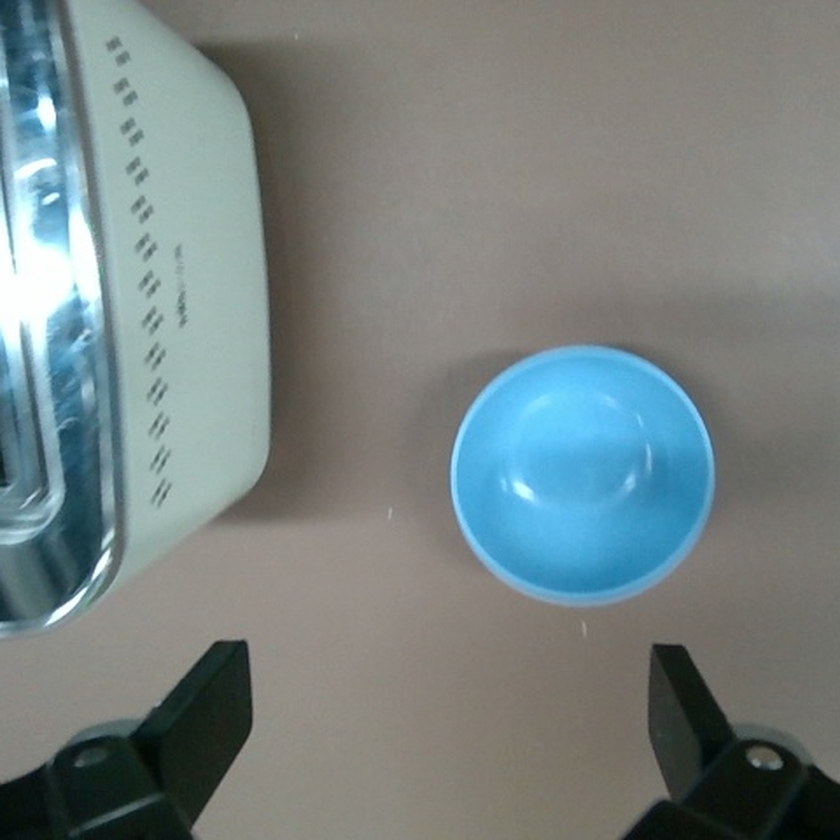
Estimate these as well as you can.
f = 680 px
[request] Looking at this image, is the blue bowl @ (581, 459) too wide for a gripper whose fingers open to 10 in?
[reply] no
[request] Against the toaster @ (98, 307), is the blue bowl @ (581, 459) positioned right or left in this shot?
[reply] right
[request] If someone dragged the blue bowl @ (581, 459) to the toaster @ (98, 307), would that drag bring the object closer to the camera or farther from it?
[reply] closer
